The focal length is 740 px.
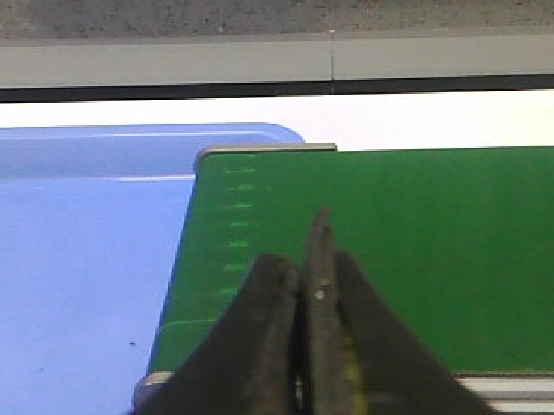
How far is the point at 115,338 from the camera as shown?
40.6 centimetres

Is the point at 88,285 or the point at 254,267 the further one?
the point at 88,285

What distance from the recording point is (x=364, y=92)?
592 millimetres

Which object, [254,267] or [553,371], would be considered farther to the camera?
[553,371]

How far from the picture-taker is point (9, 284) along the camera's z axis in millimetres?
441

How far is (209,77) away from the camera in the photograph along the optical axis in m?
0.592

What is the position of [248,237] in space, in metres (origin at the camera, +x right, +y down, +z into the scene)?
(-0.014, 0.014, 0.363)

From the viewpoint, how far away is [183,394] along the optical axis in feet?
0.232

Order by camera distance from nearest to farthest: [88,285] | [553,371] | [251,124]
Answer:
[553,371] → [88,285] → [251,124]

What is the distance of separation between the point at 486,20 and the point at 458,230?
0.821ft

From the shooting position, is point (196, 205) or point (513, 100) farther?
point (513, 100)

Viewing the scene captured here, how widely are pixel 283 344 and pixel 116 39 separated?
1.715ft

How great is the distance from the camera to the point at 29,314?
0.423 m

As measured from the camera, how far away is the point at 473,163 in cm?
39.7

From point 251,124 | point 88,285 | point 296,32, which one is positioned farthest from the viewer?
point 296,32

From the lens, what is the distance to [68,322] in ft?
1.365

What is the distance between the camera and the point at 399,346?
0.254 feet

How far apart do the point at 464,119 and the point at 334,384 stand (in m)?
0.494

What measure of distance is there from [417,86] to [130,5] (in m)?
0.232

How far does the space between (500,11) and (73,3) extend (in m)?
0.319

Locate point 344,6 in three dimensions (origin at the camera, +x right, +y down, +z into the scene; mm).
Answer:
(51, -150, 543)

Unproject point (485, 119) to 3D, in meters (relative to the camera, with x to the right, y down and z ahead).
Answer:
(0.154, -0.064, 0.541)

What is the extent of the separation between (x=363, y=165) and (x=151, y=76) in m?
0.253
